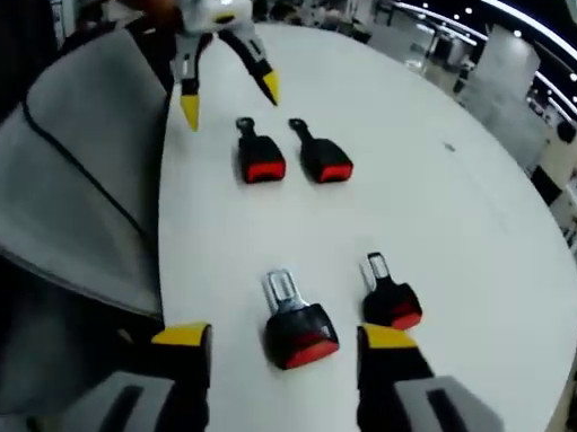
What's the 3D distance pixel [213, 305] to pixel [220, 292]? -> 13 mm
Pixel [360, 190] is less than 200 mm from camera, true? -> no
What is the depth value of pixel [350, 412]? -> 149 mm
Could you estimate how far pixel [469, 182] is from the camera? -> 400 mm
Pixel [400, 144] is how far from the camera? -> 412 mm
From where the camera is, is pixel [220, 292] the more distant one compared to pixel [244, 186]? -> no
